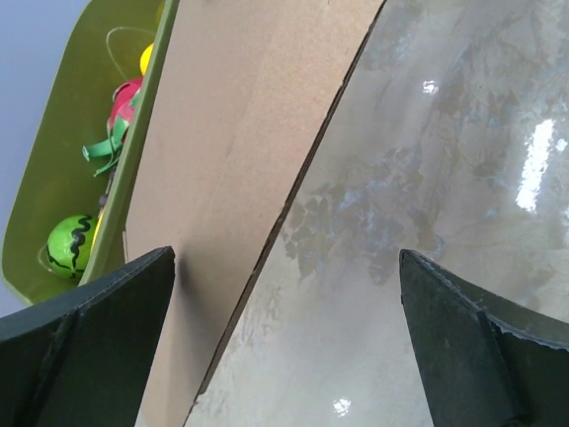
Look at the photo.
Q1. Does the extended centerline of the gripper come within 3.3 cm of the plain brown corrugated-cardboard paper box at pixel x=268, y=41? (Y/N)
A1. N

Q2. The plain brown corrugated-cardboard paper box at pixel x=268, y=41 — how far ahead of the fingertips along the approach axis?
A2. 2.5 cm

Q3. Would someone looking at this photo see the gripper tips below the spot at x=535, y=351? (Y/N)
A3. N

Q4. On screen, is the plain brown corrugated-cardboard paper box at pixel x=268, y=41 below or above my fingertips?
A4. above

